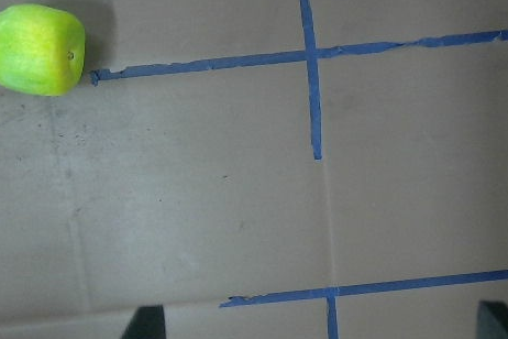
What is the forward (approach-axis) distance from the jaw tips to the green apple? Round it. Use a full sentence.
Projected onto the approach axis, the distance from the fingertips to the green apple comes to 26 cm.
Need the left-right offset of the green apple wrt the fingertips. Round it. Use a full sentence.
The left-right offset of the green apple with respect to the end effector is 21 cm left.
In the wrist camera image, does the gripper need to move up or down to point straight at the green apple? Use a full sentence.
Seen from the hand camera, aiming at the green apple calls for a shift up.
